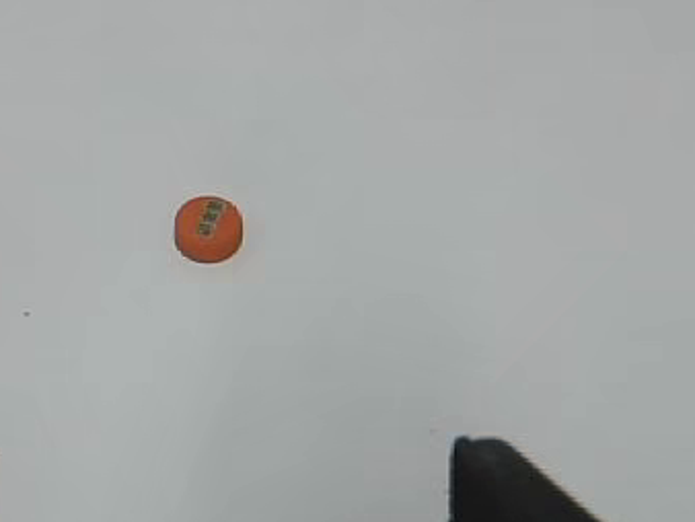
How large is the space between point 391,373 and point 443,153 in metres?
0.129

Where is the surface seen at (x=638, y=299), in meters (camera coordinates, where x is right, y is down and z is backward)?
(0.122, 0.017, -0.445)

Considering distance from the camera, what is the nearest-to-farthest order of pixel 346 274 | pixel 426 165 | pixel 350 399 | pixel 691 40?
pixel 350 399
pixel 346 274
pixel 426 165
pixel 691 40

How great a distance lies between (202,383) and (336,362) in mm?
54

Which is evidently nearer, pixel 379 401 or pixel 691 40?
pixel 379 401

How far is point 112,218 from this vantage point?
17.04 inches

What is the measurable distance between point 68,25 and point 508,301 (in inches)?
10.26

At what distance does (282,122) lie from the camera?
0.486 m

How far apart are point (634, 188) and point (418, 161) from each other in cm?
10.0

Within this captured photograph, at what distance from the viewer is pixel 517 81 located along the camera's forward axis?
526 mm

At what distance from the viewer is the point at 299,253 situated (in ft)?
1.428

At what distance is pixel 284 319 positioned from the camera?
0.412 m

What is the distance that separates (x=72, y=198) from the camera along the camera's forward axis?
0.437 meters

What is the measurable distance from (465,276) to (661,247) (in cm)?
9.1

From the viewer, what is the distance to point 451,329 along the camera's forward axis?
1.381 ft

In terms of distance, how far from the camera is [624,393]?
0.413m

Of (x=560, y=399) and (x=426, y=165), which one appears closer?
(x=560, y=399)

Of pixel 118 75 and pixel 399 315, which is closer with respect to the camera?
pixel 399 315

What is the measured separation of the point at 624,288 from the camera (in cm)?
44.8

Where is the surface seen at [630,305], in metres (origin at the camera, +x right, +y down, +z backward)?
(0.118, 0.019, -0.442)

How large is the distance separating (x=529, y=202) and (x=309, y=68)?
12.9 cm

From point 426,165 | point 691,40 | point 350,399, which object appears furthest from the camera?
point 691,40

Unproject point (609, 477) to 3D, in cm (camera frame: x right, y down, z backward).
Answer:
(9.7, 8.1, -38.8)
